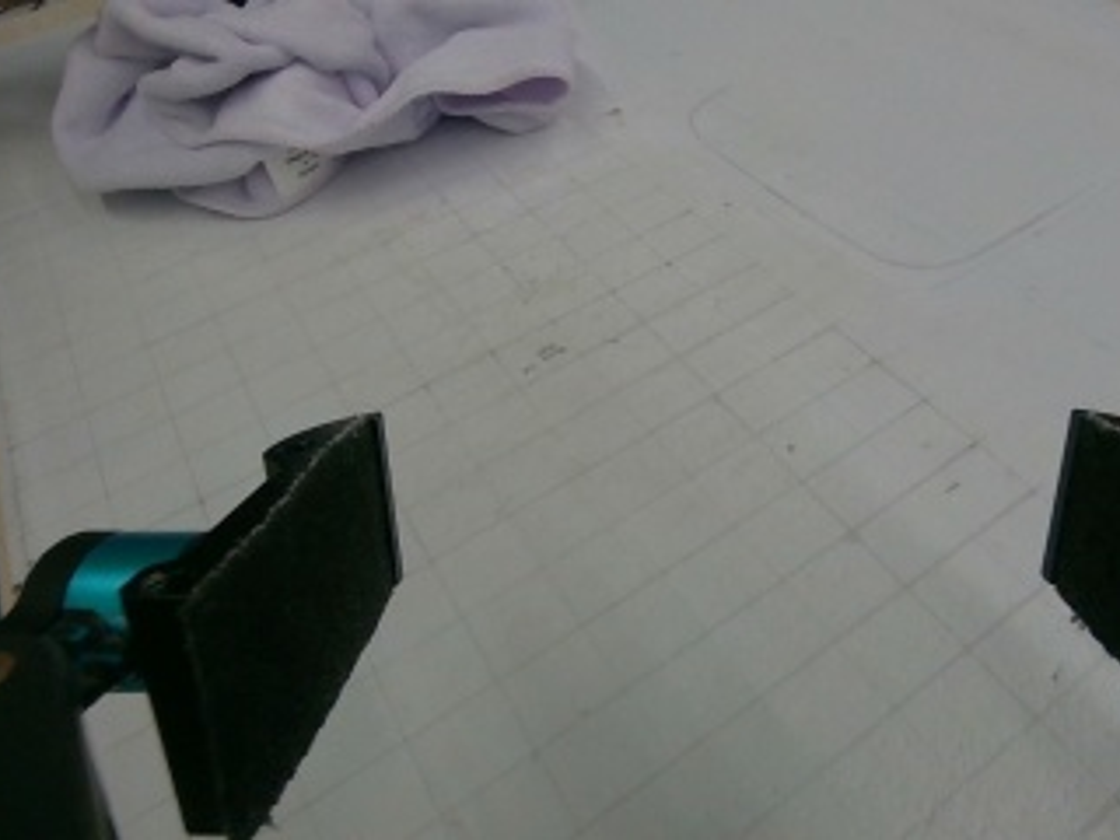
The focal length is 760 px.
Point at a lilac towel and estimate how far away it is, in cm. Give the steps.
Location: (222, 96)
Edges: (57, 108), (554, 108)
Apparent size = 554 - 57 = 497 px
True size ≈ 20.4 cm
Depth = focal length · true size / apparent size = 760 · 20.4 / 497 = 31.2 cm
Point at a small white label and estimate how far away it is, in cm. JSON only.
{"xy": [299, 166], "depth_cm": 31.3}
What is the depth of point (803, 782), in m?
0.161
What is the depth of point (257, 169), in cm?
31.7
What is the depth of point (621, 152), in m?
0.316
